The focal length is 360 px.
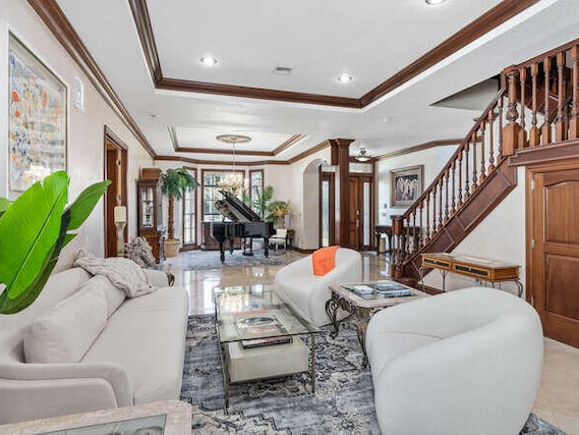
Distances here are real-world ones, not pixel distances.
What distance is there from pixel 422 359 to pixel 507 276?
8.19 feet

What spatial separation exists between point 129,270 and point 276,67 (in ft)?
8.42

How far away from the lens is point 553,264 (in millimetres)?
3352

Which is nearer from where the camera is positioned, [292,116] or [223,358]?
[223,358]

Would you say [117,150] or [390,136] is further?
[390,136]

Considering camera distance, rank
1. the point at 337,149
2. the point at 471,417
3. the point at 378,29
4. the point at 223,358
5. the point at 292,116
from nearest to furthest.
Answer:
the point at 471,417
the point at 223,358
the point at 378,29
the point at 292,116
the point at 337,149

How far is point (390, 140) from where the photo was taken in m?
7.35

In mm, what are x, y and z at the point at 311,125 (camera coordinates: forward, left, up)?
(5821, -369, 1493)

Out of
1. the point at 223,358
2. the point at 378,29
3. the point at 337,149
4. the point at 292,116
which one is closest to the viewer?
the point at 223,358

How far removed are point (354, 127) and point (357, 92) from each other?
4.38ft

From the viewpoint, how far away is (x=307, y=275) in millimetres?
4270

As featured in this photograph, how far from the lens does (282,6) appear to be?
9.03ft

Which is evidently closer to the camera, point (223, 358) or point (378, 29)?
point (223, 358)

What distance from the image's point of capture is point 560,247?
129 inches

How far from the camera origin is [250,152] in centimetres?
968

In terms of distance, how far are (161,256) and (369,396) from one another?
243 inches

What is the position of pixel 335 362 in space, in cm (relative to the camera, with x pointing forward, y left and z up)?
(284, -37, -115)

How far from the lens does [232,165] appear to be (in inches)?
419

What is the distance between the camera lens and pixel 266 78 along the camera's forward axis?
167 inches

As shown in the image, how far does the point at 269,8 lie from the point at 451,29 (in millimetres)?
1581

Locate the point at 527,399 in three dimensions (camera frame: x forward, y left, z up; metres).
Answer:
(1.65, -1.12, -0.85)

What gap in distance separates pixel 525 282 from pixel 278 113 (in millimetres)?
3682

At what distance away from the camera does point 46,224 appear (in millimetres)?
1050
